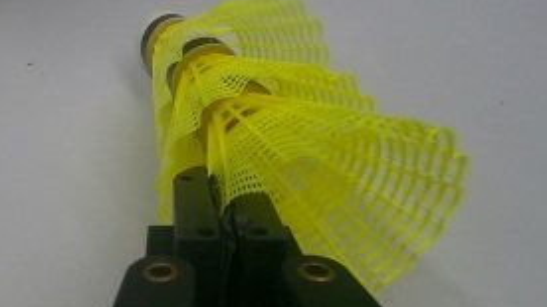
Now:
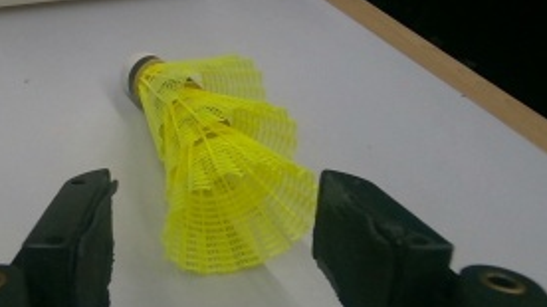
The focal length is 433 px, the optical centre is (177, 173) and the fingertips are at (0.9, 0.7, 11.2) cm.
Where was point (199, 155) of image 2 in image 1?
[237, 142]
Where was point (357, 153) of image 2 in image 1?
[480, 115]
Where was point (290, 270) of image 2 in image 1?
out of view
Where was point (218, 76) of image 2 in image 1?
[260, 33]
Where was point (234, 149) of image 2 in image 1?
[297, 119]
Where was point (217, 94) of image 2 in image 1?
[256, 58]
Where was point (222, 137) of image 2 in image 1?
[271, 108]
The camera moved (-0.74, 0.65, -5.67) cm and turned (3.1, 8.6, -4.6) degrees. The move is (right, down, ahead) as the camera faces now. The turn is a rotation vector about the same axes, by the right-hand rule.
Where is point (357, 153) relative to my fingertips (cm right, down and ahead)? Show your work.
In image 1: (480, 115)
Lens distortion: small
With the camera's turn undone = (480, 115) rotated by (-3.1, -8.6, 4.6) degrees = (393, 162)
Parallax in x = 393 - 357 = 36 px
Pixels from centre = 393 - 177 = 216 px
Depth = (focal length * move right - pixels from centre * move ahead) / parallax = (433 * (-0.74) - 216 * (-5.67)) / 36 = (-320.42 - (-1224.72)) / 36 = 904.3 / 36 = 25.1 cm
Right of the camera = (x - centre x) * depth / focal length = (357 - 177) * 25.1 / 433 = 10.4 cm
Down from the camera = (y - centre y) * depth / focal length = (153 - 173) * 25.1 / 433 = -1.2 cm
Offset = (right, down, depth) - fingertips = (10.4, -1.2, 25.1) - (0.9, 0.7, 11.2) = (9.5, -1.9, 13.9) cm
Would the fingertips close on that exact spot? no
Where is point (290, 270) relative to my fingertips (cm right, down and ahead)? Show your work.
In image 1: out of view, so can't triangulate
Depth ~ 19.4 cm
Right of the camera = (x - centre x) * depth / focal length = (290 - 177) * 19.4 / 433 = 5.1 cm
Down from the camera = (y - centre y) * depth / focal length = (270 - 173) * 19.4 / 433 = 4.3 cm
Offset = (right, down, depth) - fingertips = (5.1, 4.3, 19.4) - (0.9, 0.7, 11.2) = (4.2, 3.6, 8.2) cm
Would the fingertips close on that exact spot? no
